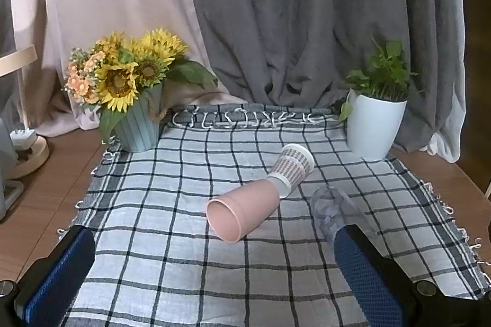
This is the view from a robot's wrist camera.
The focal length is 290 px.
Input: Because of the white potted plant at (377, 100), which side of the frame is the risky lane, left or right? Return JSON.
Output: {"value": "right"}
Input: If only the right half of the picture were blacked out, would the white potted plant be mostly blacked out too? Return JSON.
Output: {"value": "yes"}
